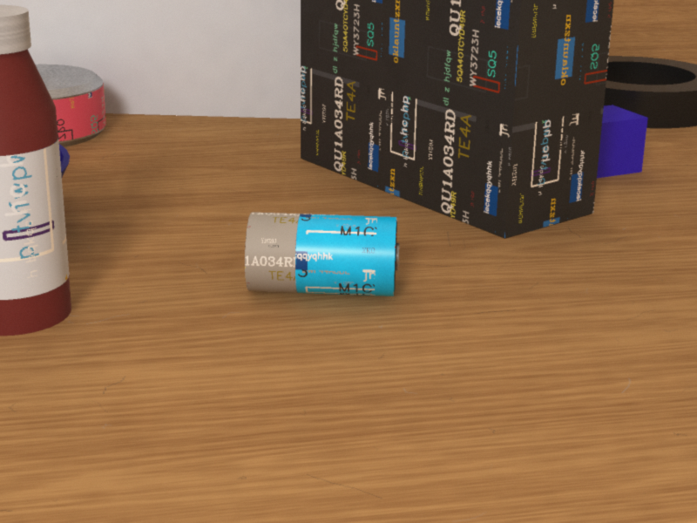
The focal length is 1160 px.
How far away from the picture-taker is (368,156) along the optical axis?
62.0 centimetres

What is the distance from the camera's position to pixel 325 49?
63.0 cm

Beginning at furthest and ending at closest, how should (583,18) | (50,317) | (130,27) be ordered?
(130,27)
(583,18)
(50,317)

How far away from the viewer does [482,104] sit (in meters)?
0.543

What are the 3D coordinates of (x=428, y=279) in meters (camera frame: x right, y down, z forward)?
(0.035, 0.008, 0.503)

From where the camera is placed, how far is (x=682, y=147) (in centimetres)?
70.7

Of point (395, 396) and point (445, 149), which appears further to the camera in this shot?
point (445, 149)

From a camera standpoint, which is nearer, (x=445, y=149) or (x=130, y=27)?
(x=445, y=149)

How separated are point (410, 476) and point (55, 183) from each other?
0.182 meters

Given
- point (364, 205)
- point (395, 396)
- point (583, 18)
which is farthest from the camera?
point (364, 205)

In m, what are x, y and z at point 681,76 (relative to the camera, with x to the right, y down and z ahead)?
(0.233, -0.129, 0.811)

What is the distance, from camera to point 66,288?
1.502ft

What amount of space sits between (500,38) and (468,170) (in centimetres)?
6.8

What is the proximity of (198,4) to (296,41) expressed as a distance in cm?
6.6

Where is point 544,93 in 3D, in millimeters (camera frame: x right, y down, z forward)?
(91, -78, 538)

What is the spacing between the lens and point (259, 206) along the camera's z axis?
0.592m

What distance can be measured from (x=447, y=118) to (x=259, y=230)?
0.139m

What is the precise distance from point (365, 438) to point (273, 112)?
0.417 m

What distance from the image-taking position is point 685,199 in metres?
0.613

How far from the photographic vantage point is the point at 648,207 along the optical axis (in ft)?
1.968

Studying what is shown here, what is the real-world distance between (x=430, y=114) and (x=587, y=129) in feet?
0.252

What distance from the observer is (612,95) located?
749 mm
